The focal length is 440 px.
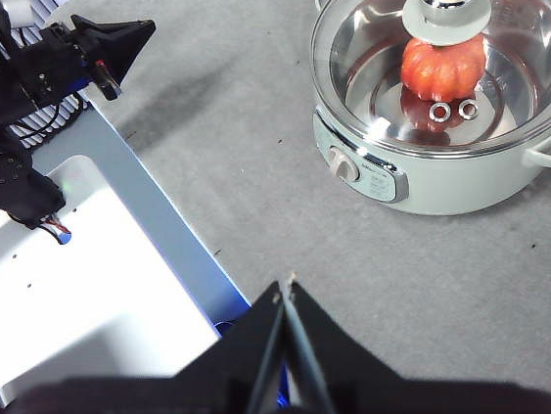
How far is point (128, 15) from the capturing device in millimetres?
711

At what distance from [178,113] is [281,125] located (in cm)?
14.9

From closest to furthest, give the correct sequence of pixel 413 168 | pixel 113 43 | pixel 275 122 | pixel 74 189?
pixel 413 168 → pixel 113 43 → pixel 275 122 → pixel 74 189

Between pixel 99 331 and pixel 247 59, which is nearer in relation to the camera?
pixel 99 331

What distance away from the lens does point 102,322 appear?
20.16 inches

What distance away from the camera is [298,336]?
0.099 m

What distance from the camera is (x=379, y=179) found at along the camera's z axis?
399 mm

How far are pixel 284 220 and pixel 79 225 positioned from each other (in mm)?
270

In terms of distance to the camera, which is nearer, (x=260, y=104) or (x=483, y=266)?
(x=483, y=266)

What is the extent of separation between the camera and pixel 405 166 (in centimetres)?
37.1

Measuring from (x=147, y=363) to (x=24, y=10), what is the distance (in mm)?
368

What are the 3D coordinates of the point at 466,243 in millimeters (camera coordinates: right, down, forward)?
(196, 37, 450)

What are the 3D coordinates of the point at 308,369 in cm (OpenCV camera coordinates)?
(0.7, 3.3, 8.9)

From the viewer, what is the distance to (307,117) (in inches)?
21.93

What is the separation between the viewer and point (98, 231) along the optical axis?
0.564 metres

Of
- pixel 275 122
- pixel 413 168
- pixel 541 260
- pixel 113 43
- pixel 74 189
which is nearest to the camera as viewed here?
pixel 413 168

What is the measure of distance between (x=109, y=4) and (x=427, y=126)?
56.4 cm

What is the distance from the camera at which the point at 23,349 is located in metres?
0.520

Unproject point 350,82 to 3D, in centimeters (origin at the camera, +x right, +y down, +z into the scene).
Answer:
(8.5, -14.1, 49.7)

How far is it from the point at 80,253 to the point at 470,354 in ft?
1.490

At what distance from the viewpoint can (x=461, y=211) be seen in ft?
1.418

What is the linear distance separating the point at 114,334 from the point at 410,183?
36.0 cm

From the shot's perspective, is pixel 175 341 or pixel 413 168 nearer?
pixel 413 168
